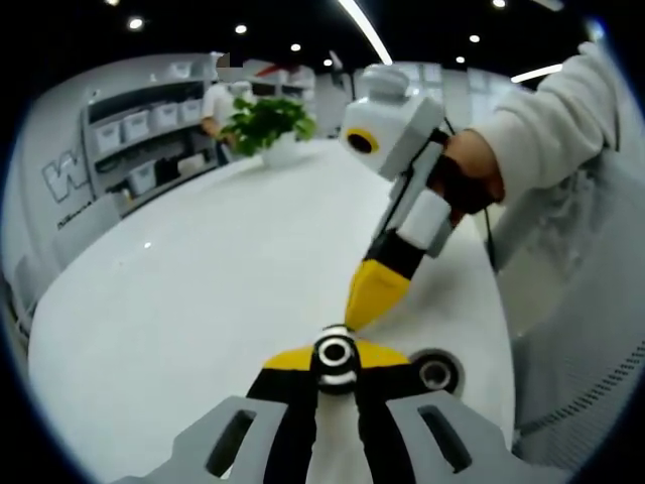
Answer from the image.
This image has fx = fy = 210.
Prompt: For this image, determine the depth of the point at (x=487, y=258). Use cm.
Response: 20.4 cm

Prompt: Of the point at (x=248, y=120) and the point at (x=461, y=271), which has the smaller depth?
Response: The point at (x=461, y=271)

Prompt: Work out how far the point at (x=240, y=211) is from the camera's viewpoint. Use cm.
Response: 40.3 cm

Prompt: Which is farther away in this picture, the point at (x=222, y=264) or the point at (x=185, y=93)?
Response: The point at (x=185, y=93)

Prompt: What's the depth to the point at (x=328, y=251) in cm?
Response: 24.9 cm

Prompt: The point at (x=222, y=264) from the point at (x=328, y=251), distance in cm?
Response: 13.6 cm

